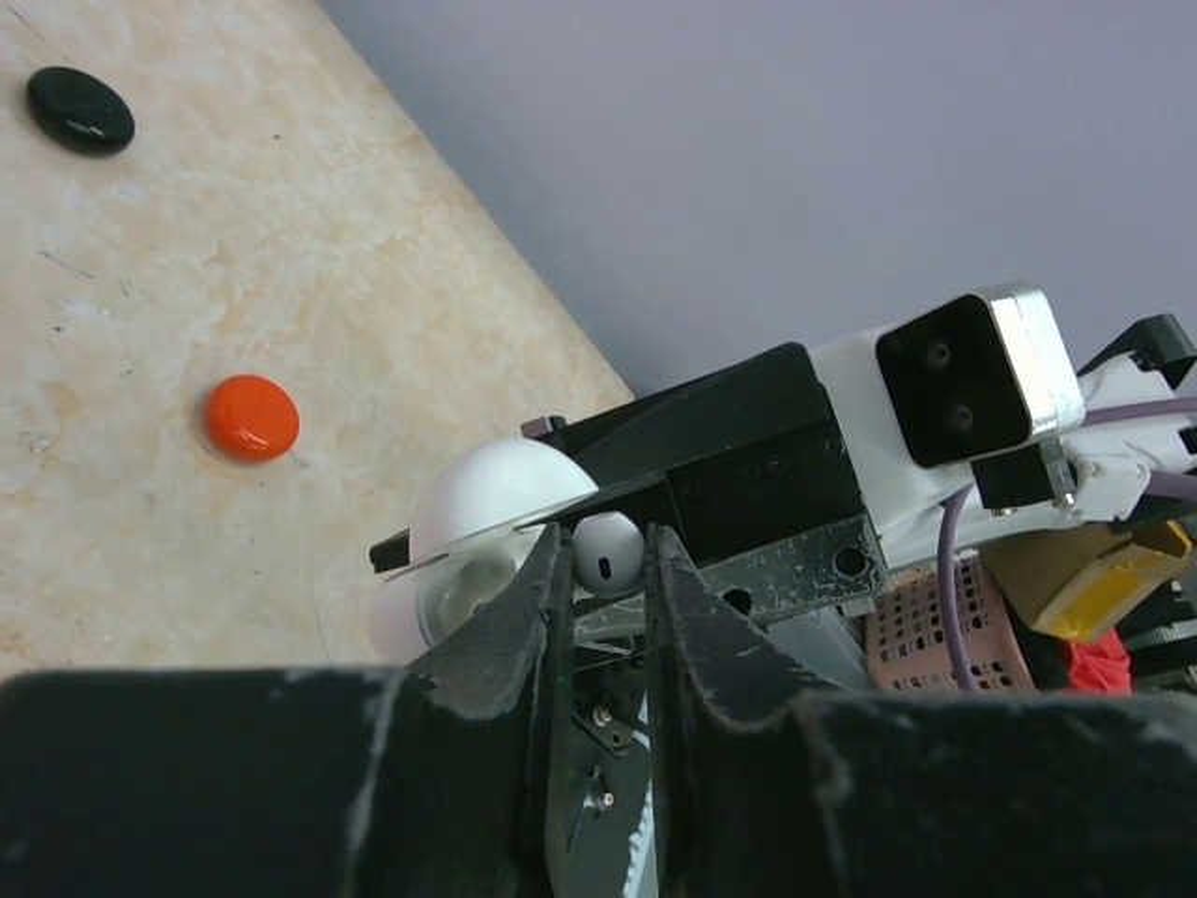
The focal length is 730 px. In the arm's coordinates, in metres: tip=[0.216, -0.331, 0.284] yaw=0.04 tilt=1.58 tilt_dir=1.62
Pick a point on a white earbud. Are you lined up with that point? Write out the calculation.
White earbud: at (608, 543)
Where the gripper would land if lowered vertically: (145, 804)
Error right in the picture ≈ -0.007 m (as if seen from straight overhead; perspective puts the point's pixel right of the landing spot)
Error up in the picture ≈ -0.006 m (as if seen from straight overhead; perspective puts the point's pixel above the landing spot)
Picture right, in the arm's axes = (cos(yaw), sin(yaw)) = (cos(0.04), sin(0.04)) = (0.999, 0.040)
Picture up, in the arm's axes = (-sin(yaw), cos(yaw)) = (-0.040, 0.999)
Move = error right * picture right + error up * picture up = -0.007 * (0.999, 0.040) + (-0.006) * (-0.040, 0.999) = (-0.007, -0.006) m
New position = tip + move = (0.216, -0.331) + (-0.007, -0.006) = (0.209, -0.337) m
Length of the move = sqrt((-0.007)^2 + (-0.006)^2) = 0.009 m
Lined up (within 0.02 m)? 0.009 < 0.02, so yes
